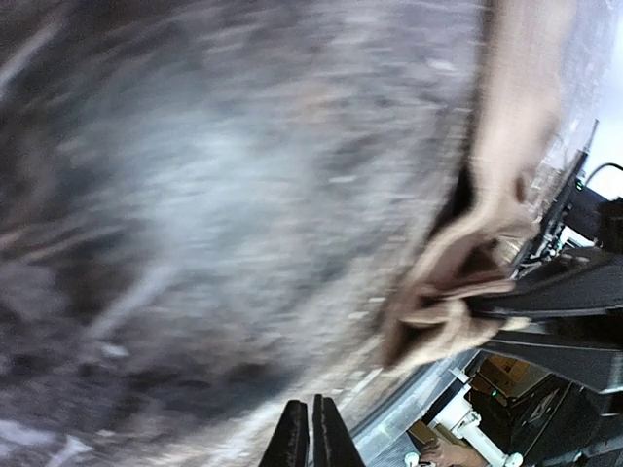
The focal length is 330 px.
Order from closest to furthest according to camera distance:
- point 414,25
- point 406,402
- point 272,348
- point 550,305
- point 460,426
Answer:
1. point 414,25
2. point 272,348
3. point 550,305
4. point 406,402
5. point 460,426

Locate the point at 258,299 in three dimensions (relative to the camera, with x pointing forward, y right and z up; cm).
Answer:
(6.4, -0.9, -1.3)

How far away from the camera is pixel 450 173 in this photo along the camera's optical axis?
90mm

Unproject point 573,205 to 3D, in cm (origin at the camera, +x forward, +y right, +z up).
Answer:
(33.5, 35.3, 3.8)

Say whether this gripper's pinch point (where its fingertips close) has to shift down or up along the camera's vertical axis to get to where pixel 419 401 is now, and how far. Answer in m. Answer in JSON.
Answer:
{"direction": "down", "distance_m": 0.154}

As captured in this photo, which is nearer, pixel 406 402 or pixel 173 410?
pixel 173 410

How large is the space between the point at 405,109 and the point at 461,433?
1.090 meters

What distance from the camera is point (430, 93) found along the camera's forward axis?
0.213 ft

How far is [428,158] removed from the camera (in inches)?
3.05

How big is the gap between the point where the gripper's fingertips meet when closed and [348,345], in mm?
27

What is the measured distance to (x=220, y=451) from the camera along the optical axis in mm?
97

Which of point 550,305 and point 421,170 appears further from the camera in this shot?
point 550,305

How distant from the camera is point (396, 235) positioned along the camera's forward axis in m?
0.087

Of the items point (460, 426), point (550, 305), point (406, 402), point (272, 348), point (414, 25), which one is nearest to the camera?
point (414, 25)

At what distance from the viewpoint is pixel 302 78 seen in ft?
0.146

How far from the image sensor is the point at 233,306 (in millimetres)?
61

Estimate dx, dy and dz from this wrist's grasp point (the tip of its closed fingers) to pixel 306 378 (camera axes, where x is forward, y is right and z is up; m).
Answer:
(0.010, -0.001, 0.007)

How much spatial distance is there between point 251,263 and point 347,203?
22 millimetres

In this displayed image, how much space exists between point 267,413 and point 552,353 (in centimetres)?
11.4

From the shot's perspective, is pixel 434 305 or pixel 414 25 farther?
pixel 434 305

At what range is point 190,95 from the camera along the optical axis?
3.6 cm

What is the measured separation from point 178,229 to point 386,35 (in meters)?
0.046

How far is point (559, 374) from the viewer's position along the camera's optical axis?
10.2 centimetres

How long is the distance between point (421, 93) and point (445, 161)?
0.027 metres

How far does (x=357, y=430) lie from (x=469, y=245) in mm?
190

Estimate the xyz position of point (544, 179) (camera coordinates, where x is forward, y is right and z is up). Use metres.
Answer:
(0.222, 0.198, 0.045)

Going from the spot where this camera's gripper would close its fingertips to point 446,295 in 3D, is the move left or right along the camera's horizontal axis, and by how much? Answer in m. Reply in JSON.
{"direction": "right", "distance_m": 0.049}
